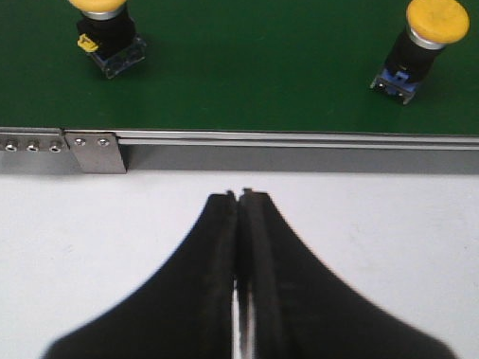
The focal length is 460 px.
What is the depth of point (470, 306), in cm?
34.5
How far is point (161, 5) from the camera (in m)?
0.37
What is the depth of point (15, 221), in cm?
34.7
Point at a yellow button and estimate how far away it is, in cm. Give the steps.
Pixel: (437, 17)
Edges: (407, 18), (469, 18)
Span in pixels = 469 - 407 = 62 px
Physical span ≈ 3.7 cm
Distance from the camera = focal length · physical span / span in pixels = 460 · 3.7 / 62 = 27.5 cm
